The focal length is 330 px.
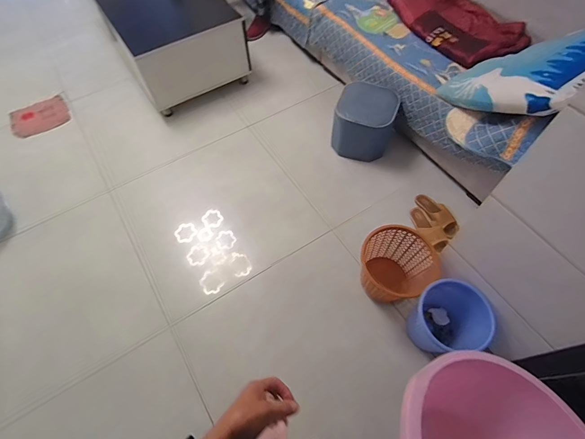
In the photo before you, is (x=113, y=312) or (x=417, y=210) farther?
(x=417, y=210)

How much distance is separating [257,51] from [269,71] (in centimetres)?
20.3

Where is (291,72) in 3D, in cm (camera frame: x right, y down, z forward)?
(-0.4, -94.1, 213.0)

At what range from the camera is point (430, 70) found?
5.157 feet

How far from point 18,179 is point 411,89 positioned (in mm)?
2078

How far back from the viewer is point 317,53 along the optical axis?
2091 mm

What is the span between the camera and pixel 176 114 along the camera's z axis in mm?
2027

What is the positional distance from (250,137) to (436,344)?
1.36 metres

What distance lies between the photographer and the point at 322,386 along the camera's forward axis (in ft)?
4.51

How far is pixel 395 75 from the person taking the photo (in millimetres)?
1608

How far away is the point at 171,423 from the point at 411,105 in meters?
1.68

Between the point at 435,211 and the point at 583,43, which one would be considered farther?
the point at 435,211

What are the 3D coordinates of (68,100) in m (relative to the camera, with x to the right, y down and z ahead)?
(-1.375, -0.725, 2.034)

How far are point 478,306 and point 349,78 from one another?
4.743ft

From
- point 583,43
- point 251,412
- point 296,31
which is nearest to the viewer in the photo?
point 251,412

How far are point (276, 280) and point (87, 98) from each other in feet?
5.42

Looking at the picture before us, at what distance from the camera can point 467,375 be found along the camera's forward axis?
784 mm

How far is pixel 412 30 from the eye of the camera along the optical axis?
177.7cm

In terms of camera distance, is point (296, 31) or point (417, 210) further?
point (296, 31)

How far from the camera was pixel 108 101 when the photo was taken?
2.04m

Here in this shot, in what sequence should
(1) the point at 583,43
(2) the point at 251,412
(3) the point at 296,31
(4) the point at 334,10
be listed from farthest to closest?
1. (3) the point at 296,31
2. (4) the point at 334,10
3. (1) the point at 583,43
4. (2) the point at 251,412

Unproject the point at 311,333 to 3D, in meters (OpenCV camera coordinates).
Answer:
(0.082, 0.499, 1.462)

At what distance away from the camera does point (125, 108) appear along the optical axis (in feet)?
6.75
